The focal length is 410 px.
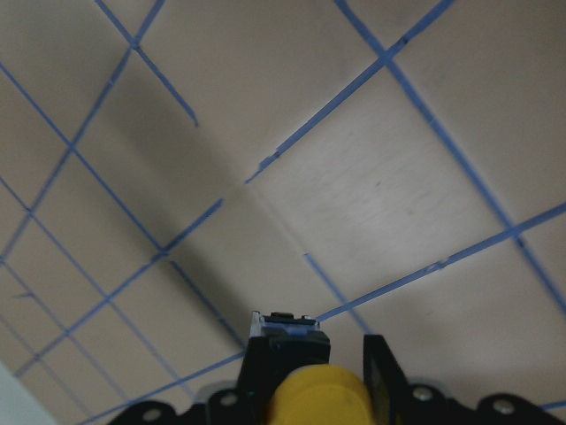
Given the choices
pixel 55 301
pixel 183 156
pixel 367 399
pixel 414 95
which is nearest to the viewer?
pixel 367 399

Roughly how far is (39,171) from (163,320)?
1.120 feet

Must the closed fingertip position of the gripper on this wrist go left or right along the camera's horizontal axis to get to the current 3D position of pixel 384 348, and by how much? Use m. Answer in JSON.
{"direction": "right", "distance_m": 0.023}

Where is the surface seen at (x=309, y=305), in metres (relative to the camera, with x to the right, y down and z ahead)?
(0.036, 0.137, 0.605)

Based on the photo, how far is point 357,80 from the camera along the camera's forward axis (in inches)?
17.75

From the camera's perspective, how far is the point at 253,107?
51.4 centimetres

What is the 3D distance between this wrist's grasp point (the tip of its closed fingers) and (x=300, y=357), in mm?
23

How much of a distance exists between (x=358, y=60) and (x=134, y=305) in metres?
0.586

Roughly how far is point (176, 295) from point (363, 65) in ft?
1.594

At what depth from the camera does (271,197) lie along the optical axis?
55.7 centimetres

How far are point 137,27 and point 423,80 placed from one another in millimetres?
364

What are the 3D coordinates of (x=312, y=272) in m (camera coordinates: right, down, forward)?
(0.039, 0.084, 0.579)

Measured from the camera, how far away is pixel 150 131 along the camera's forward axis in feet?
1.935

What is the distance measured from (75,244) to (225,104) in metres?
0.436

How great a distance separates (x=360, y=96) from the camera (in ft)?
1.500

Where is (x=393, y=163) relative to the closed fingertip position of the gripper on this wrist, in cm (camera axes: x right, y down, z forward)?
(11.3, -11.4, 31.4)

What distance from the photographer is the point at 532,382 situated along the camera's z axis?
515 millimetres

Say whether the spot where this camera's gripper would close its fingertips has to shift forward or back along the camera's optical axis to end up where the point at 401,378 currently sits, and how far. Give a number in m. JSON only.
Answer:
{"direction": "back", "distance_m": 0.037}

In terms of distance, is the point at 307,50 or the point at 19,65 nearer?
the point at 307,50

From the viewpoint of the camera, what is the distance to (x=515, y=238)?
1.483ft

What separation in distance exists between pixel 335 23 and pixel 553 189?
283 mm

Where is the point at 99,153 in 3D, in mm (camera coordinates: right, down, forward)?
(-291, -92, 645)

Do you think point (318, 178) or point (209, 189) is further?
point (209, 189)

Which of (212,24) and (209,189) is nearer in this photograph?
(212,24)

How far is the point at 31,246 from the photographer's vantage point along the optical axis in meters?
0.813

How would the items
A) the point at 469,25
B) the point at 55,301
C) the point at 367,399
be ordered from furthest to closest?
the point at 55,301
the point at 469,25
the point at 367,399

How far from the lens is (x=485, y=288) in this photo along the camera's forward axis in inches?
19.25
